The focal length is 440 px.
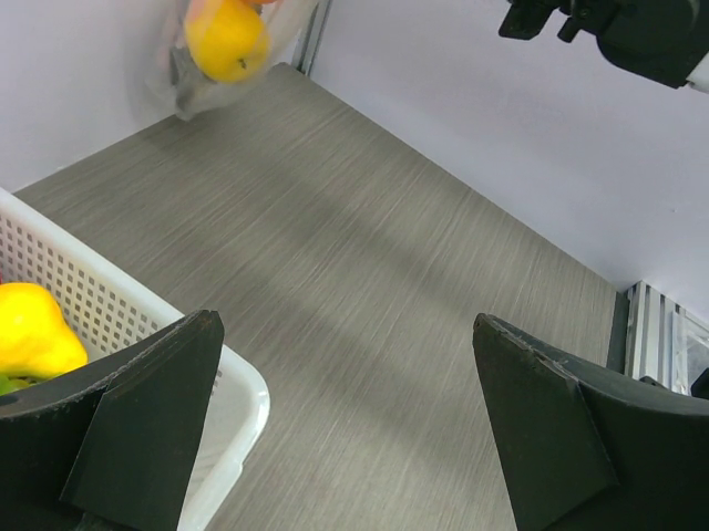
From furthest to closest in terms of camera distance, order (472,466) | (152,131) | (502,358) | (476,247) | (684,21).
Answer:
1. (476,247)
2. (152,131)
3. (472,466)
4. (684,21)
5. (502,358)

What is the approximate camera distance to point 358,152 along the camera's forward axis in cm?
69.7

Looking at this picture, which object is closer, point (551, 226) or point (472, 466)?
point (472, 466)

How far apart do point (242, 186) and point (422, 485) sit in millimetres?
413

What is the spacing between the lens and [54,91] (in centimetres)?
42.7

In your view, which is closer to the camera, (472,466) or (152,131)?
(472,466)

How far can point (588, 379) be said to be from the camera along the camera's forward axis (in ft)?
0.28

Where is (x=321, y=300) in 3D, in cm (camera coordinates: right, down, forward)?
(-3.9, 3.8, 51.1)

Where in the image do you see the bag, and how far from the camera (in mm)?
[223, 45], 441 mm

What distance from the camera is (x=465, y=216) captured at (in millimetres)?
696

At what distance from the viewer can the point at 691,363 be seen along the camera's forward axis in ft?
2.20

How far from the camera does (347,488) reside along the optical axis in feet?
1.31

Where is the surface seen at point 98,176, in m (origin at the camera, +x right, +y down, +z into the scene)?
(-0.301, -0.107, 0.503)

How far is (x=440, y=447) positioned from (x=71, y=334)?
1.198ft

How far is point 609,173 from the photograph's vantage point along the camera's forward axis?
2.214 ft

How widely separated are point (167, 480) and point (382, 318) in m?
0.43

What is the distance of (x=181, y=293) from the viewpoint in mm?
456

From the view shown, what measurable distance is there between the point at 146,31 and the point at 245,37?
126mm
